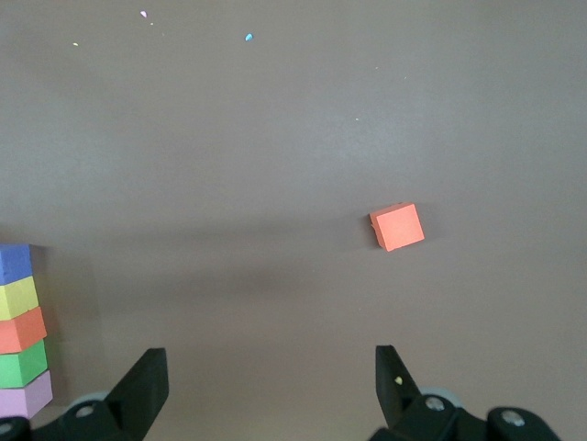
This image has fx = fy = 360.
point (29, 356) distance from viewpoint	24.4 inches
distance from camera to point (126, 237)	24.7 inches
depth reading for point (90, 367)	26.1 inches
